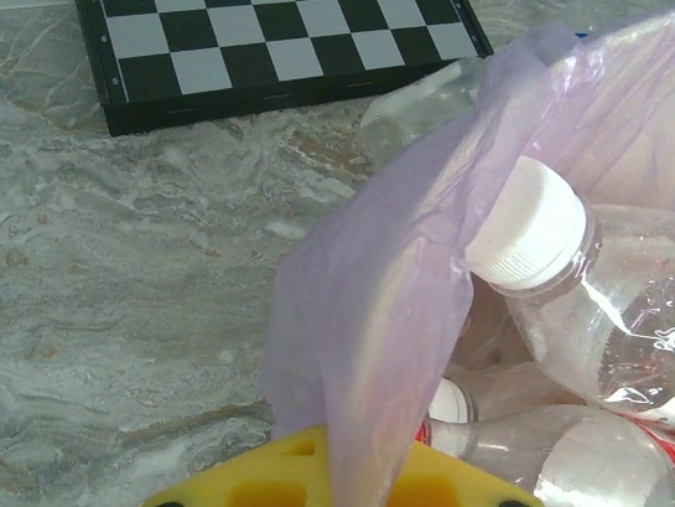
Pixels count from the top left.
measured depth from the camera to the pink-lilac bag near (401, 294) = 0.078 m
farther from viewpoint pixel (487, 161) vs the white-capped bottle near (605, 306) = the white-capped bottle near (605, 306)
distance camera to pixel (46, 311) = 0.340 m
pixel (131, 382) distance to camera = 0.339 m
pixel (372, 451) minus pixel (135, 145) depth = -0.330 m
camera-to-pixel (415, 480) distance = 0.069 m
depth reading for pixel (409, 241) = 0.082 m
